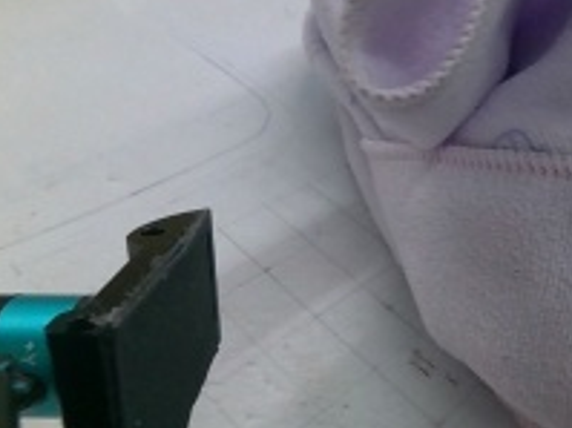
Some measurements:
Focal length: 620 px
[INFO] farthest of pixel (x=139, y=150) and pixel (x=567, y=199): pixel (x=139, y=150)
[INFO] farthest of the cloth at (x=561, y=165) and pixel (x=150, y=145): pixel (x=150, y=145)
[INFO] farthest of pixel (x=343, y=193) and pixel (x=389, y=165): pixel (x=343, y=193)
